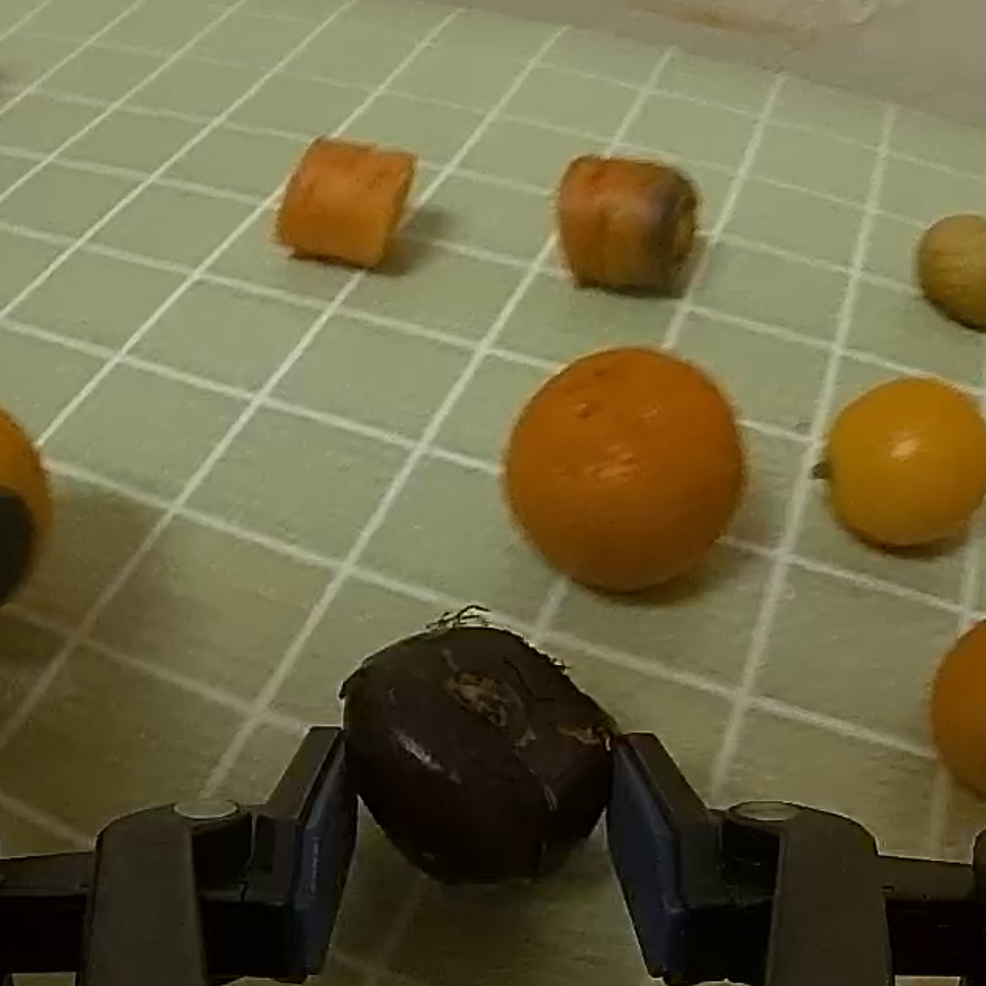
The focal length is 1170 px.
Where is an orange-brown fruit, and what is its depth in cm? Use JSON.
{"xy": [620, 460], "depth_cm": 19.5}
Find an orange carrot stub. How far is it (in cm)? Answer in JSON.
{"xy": [341, 205], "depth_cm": 26.9}
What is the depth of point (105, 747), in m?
0.19
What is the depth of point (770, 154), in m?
0.33
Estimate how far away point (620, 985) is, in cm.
16.2
